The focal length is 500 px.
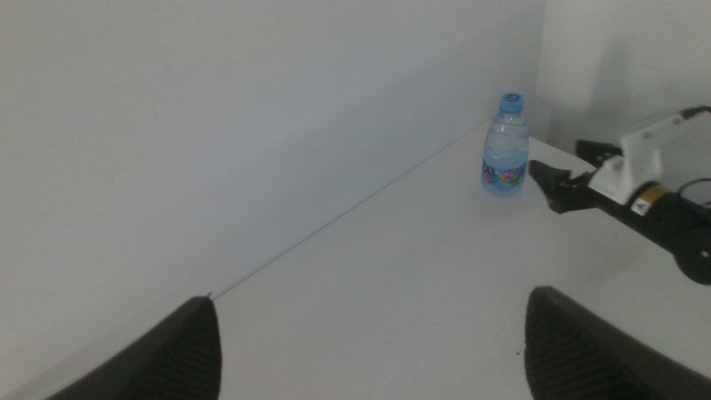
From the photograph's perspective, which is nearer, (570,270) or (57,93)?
(57,93)

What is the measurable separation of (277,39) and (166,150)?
178 millimetres

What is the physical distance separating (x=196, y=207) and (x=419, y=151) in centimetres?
40.0

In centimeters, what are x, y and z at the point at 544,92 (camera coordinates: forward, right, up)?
(100.7, 36.7, 21.9)

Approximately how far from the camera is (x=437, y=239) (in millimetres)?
751

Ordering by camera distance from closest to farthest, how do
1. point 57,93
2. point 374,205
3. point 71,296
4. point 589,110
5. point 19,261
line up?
point 57,93
point 19,261
point 71,296
point 374,205
point 589,110

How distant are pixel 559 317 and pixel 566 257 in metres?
0.642

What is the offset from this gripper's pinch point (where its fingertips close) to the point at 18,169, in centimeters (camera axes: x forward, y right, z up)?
(35.1, -32.3, 6.0)

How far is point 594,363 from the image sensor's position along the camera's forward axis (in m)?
0.088

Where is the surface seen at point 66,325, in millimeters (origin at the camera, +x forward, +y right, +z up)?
(586, -342, -142)

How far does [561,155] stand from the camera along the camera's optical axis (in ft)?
2.796

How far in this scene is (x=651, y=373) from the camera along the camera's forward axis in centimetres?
7.8

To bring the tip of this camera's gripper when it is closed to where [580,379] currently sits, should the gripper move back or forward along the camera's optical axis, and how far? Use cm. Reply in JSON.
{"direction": "back", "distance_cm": 2.5}

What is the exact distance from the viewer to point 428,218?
30.92 inches

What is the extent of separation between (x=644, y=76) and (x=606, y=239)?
32.2cm

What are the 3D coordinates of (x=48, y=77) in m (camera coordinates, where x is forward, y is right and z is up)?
(0.446, -0.276, 0.111)

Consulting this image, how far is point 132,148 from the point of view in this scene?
0.532 m

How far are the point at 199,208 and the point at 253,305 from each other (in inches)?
6.58

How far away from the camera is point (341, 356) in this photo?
2.058ft

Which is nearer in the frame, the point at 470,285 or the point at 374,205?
the point at 470,285

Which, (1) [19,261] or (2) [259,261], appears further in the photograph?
(2) [259,261]

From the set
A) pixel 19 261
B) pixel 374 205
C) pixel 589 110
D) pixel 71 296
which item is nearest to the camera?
pixel 19 261

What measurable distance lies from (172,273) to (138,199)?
128 mm

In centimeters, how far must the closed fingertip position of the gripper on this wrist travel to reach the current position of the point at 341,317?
56.6

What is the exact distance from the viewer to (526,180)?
2.690 ft

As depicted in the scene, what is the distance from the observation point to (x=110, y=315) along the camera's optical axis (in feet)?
2.037

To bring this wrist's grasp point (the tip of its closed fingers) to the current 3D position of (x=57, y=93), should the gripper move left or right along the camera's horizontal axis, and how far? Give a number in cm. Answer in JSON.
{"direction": "left", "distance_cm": 27.9}
